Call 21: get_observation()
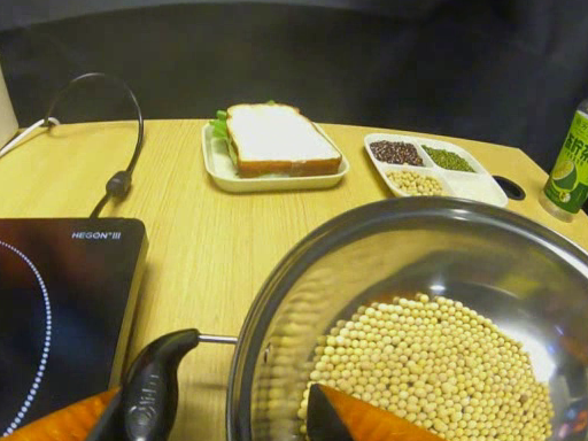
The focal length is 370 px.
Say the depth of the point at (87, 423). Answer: 8.9 centimeters
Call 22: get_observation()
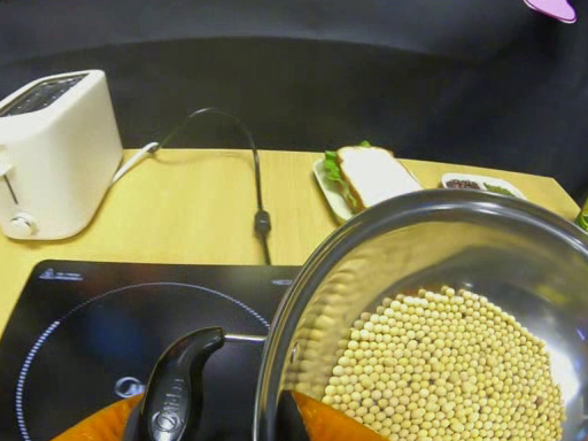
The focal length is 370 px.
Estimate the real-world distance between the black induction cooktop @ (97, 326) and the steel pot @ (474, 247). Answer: 26.9 centimeters
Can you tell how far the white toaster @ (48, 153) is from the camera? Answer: 28.3 centimeters
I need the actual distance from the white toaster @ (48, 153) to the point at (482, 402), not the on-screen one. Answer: 41.0 centimeters
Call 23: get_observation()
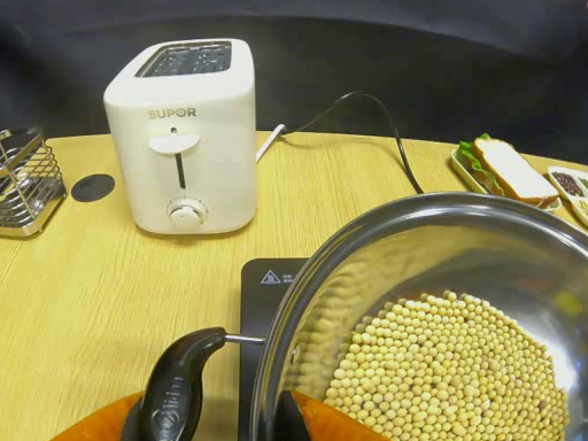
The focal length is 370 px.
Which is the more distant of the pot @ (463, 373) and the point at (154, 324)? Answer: the point at (154, 324)
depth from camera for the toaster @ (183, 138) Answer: 25.3 centimeters
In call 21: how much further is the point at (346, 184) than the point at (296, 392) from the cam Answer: 21.6 centimeters
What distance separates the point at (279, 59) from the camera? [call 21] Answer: 50.3 centimeters
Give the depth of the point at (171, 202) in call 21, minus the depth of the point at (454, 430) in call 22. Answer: 15.8 centimeters
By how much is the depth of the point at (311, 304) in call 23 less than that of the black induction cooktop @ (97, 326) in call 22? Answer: 7.3 centimeters
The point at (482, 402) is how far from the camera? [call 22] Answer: 17.1 centimeters
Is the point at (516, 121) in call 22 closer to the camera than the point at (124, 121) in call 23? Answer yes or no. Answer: no
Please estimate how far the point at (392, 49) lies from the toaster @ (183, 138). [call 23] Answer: 41.3 centimeters
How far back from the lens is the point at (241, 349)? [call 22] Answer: 22.1 centimeters
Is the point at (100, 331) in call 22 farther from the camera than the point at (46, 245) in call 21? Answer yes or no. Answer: yes
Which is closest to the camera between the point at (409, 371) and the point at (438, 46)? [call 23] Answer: the point at (409, 371)
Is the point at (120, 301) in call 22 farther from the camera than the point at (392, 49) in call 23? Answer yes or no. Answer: no
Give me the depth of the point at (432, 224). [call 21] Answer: 21.4 centimeters
